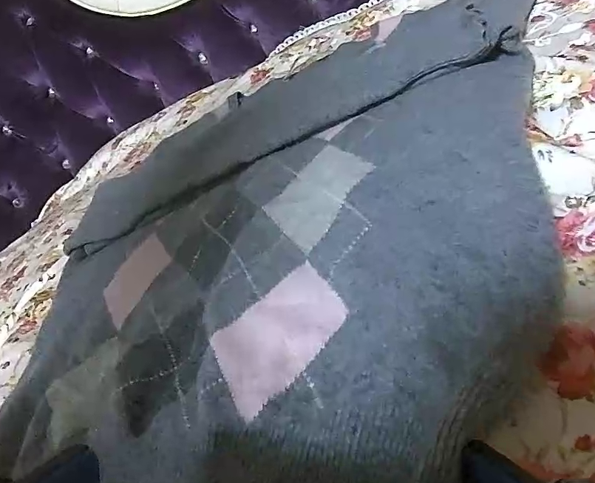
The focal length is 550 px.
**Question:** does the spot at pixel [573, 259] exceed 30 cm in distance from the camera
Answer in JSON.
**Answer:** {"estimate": false}

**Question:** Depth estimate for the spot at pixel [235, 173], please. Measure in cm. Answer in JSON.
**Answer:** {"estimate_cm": 37.8}

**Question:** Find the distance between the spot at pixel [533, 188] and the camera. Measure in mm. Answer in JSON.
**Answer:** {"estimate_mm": 181}

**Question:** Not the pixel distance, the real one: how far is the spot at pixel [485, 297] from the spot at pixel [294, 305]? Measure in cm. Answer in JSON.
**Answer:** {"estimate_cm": 8.3}

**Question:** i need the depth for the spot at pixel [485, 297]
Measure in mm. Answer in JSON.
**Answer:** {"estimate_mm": 158}

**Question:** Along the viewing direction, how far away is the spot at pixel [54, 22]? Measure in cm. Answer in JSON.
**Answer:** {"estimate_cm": 76.8}

